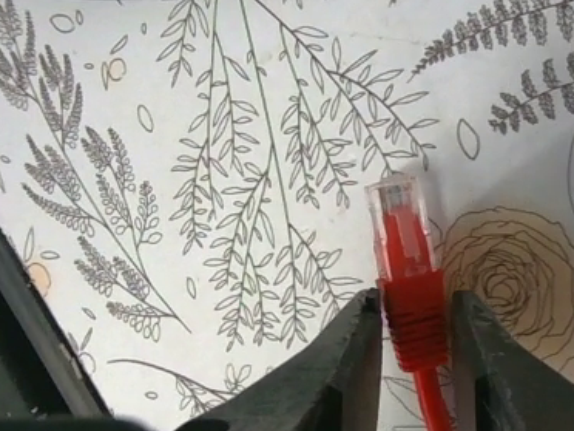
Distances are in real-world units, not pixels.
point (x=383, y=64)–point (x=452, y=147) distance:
0.026 meters
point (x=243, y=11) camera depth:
0.174 meters
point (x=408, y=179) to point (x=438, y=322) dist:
0.034 meters
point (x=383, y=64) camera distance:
0.156 meters
